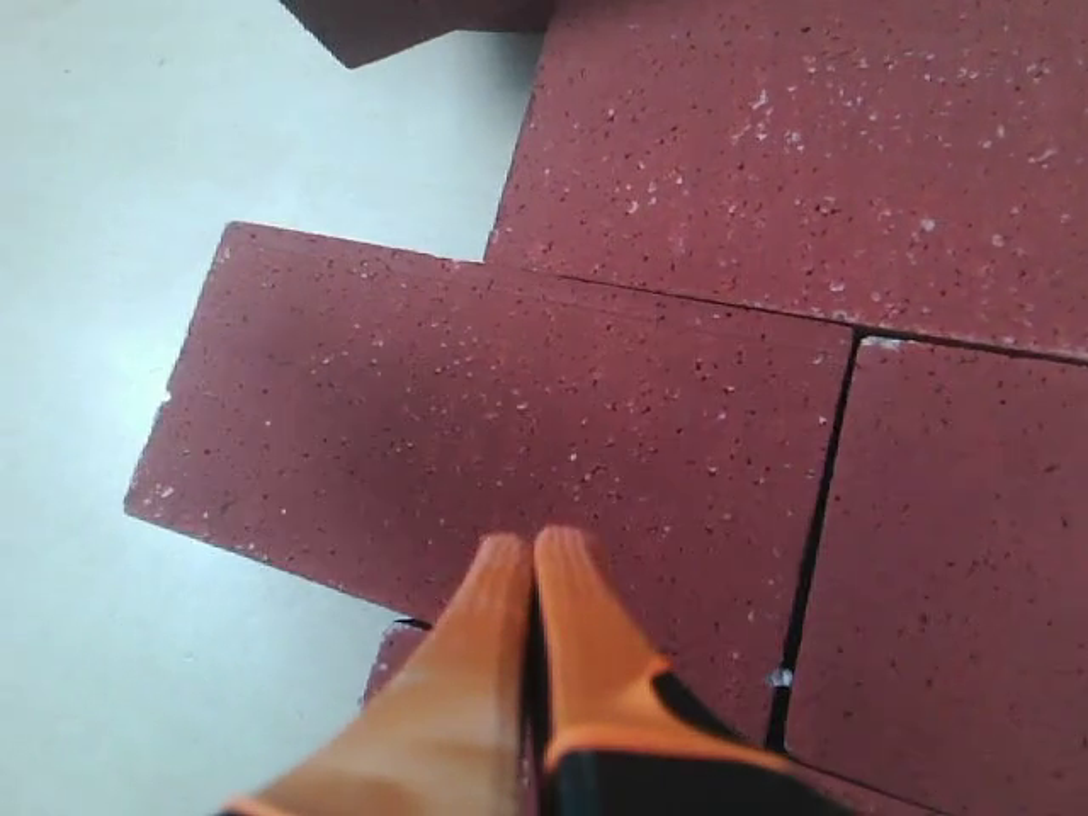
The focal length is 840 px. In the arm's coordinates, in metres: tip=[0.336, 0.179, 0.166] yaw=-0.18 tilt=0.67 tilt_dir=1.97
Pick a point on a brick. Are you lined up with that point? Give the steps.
Brick: at (939, 687)
Where the gripper would land if lowered straight down: (713, 569)
Error right in the picture ~ 0.057 m
Error up in the picture ~ -0.027 m
Picture right, in the arm's axes = (cos(yaw), sin(yaw)) = (cos(-0.18), sin(-0.18)) = (0.984, -0.179)
Picture up, in the arm's axes = (-sin(yaw), cos(yaw)) = (0.179, 0.984)
Move = error right * picture right + error up * picture up = 0.057 * (0.984, -0.179) + (-0.027) * (0.179, 0.984) = (0.051, -0.037) m
Goal = tip + move = (0.336, 0.179) + (0.051, -0.037) = (0.387, 0.142) m
Length of the move = sqrt(0.051**2 + (-0.037)**2) = 0.063 m
Lined up (within 0.02 m)? 0.063 >= 0.02, so no
